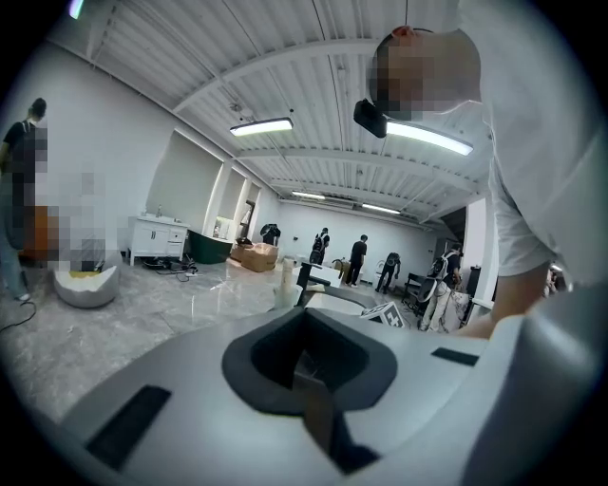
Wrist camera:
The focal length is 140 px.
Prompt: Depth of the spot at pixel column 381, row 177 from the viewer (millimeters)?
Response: 2963 mm

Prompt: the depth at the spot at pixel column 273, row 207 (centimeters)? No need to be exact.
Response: 531 cm

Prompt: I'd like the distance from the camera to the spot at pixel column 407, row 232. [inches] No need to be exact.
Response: 156 in

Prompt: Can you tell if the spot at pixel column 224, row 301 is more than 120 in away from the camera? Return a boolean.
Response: false

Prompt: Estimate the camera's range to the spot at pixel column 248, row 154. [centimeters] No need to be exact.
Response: 307 cm

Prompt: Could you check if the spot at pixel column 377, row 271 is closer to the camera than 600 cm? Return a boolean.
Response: true

